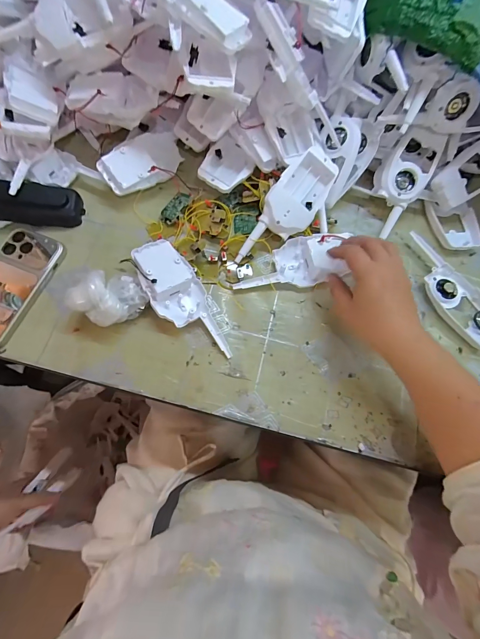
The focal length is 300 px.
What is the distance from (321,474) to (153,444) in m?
0.250

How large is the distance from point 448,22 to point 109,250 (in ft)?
1.457

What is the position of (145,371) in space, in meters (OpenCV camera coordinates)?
(-0.107, 0.059, 0.338)

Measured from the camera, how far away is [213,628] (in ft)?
0.650

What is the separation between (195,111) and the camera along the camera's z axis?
0.372 m

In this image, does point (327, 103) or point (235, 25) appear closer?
point (235, 25)

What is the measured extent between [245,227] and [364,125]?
203 millimetres

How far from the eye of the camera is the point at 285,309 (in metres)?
0.374

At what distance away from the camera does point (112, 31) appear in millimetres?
325

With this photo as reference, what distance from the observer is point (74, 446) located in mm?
875

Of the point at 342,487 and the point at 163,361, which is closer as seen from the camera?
the point at 163,361

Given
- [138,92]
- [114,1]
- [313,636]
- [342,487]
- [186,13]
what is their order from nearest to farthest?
[313,636]
[186,13]
[114,1]
[138,92]
[342,487]

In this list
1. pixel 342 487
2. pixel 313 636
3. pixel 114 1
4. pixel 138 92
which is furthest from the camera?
pixel 342 487

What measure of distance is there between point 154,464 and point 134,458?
4.9cm

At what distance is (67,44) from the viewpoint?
0.320 meters

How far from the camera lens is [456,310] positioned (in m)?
0.382

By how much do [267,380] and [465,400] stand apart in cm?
18.3

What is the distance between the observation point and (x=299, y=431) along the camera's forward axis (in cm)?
32.6

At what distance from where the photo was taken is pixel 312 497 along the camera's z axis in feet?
1.376

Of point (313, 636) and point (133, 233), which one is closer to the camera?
point (313, 636)

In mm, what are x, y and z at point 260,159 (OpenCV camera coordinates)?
(26, -204, 380)

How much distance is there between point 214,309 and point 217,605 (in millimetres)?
267

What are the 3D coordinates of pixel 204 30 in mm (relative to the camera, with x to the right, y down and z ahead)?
(-34, -278, 286)
